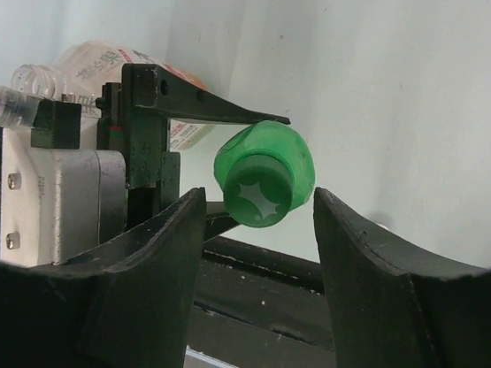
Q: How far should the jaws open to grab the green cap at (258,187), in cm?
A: 2.9 cm.
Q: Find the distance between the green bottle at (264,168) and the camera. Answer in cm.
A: 14.4 cm.
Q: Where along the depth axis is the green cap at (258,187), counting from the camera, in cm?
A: 14.6 cm.
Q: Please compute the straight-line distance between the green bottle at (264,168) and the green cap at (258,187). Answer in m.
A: 0.008 m.
